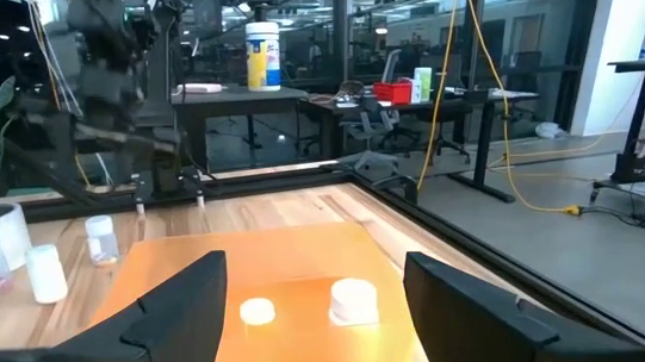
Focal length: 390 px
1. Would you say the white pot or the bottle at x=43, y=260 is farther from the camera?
the white pot
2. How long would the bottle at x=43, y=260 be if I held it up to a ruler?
6.6 cm
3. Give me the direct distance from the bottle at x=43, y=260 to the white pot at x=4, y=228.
11.6 cm
